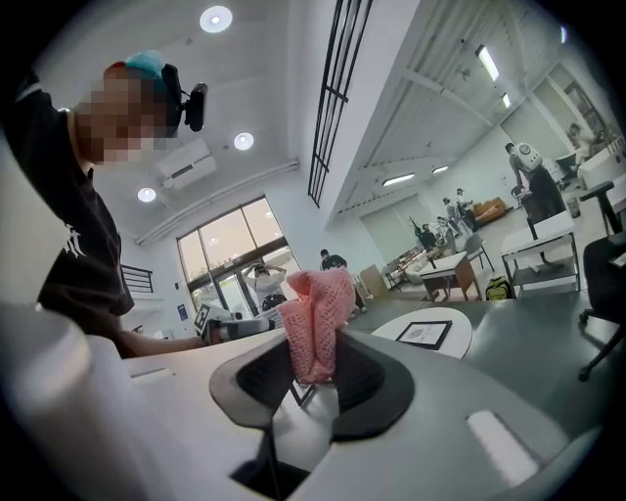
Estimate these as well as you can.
the bunched cloth located at (316, 322) depth estimate: 0.09 m.
point (388, 301) depth estimate: 2.87 m.
point (217, 194) depth estimate: 3.84 m.
point (224, 259) depth estimate: 4.00 m.
point (221, 272) depth estimate: 3.91 m.
point (436, 345) depth estimate: 0.37 m.
